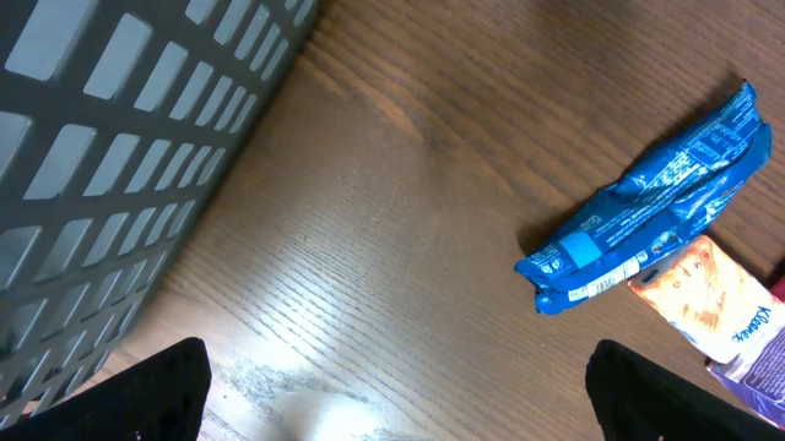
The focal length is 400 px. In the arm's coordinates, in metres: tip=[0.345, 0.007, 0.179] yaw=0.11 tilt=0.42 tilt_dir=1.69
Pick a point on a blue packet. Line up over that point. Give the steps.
Blue packet: at (655, 208)
Spot straight below the gripper: (394, 257)
Offset right in the picture ≈ 0.168 m
Offset up in the picture ≈ 0.038 m
Picture right, in the arm's axes = (cos(yaw), sin(yaw)) = (cos(0.11), sin(0.11)) = (0.994, 0.110)
Picture up, in the arm's axes = (-sin(yaw), cos(yaw)) = (-0.110, 0.994)
Move = offset right × picture right + offset up × picture up = 0.168 × (0.994, 0.110) + 0.038 × (-0.110, 0.994) = (0.163, 0.056) m
New position = tip + move = (0.345, 0.007) + (0.163, 0.056) = (0.508, 0.063) m
Length of the move = √(0.163² + 0.056²) = 0.172 m
Lined up before moving (within 0.02 m)? 0.172 ≥ 0.02, so no
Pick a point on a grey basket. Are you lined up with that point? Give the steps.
Grey basket: at (140, 79)
Spot straight below the gripper: (394, 257)
Offset right in the picture ≈ -0.086 m
Offset up in the picture ≈ 0.079 m
Picture right, in the arm's axes = (cos(yaw), sin(yaw)) = (cos(0.11), sin(0.11)) = (0.994, 0.110)
Picture up, in the arm's axes = (-sin(yaw), cos(yaw)) = (-0.110, 0.994)
Move = offset right × picture right + offset up × picture up = -0.086 × (0.994, 0.110) + 0.079 × (-0.110, 0.994) = (-0.094, 0.069) m
New position = tip + move = (0.345, 0.007) + (-0.094, 0.069) = (0.251, 0.076) m
Length of the move = √((-0.094)² + 0.069²) = 0.117 m
Lined up (within 0.02 m)? 0.117 ≥ 0.02, so no
